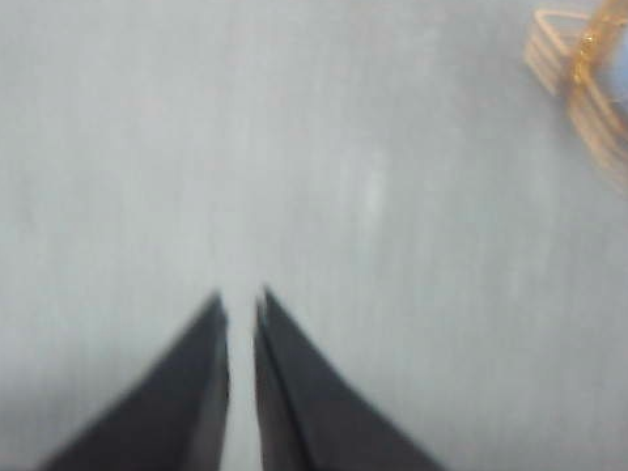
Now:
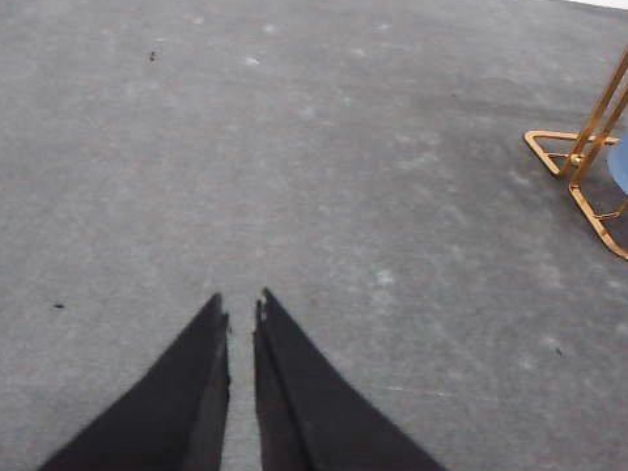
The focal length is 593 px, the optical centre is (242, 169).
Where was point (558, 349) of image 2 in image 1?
[544, 277]
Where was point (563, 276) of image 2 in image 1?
[556, 199]
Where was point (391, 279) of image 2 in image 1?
[381, 200]
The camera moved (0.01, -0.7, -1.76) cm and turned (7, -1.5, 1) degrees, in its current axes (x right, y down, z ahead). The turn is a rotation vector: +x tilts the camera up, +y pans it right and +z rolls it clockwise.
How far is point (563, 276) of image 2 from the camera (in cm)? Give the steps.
Same point in image 1: (556, 199)
Lens distortion: small
Corrected for the turn = (556, 199) rotated by (-7, 1.5, -1) degrees = (582, 268)
Parallax in x = 582 - 563 = 19 px
Pixels from centre = 582 - 242 = 340 px
Depth = (focal length × move right - pixels from centre × move ahead) / parallax = (593 × 0.01 - 340 × (-1.76)) / 19 = (5.93 - (-598.4)) / 19 = 604.33 / 19 = 31.8 cm
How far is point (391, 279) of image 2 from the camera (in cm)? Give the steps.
Same point in image 1: (381, 200)
Lens distortion: small
Corrected for the turn = (381, 200) rotated by (-7, 1.5, -1) degrees = (401, 271)
Parallax in x = 401 - 391 = 10 px
Pixels from centre = 401 - 242 = 159 px
Depth = (focal length × move right - pixels from centre × move ahead) / parallax = (593 × 0.01 - 159 × (-1.76)) / 10 = (5.93 - (-279.84)) / 10 = 285.77 / 10 = 28.6 cm
